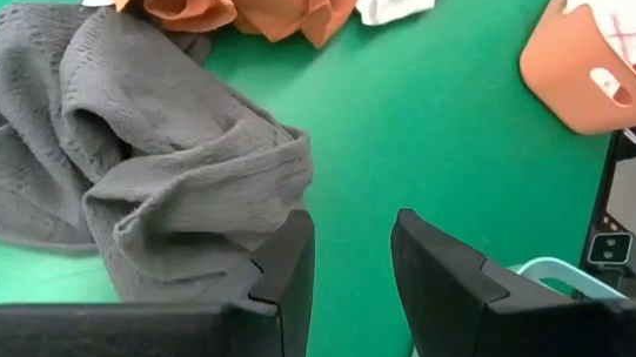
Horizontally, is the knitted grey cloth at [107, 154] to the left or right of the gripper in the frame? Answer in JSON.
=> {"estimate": "left"}
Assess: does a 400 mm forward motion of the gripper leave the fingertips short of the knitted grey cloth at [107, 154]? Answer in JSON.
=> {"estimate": false}
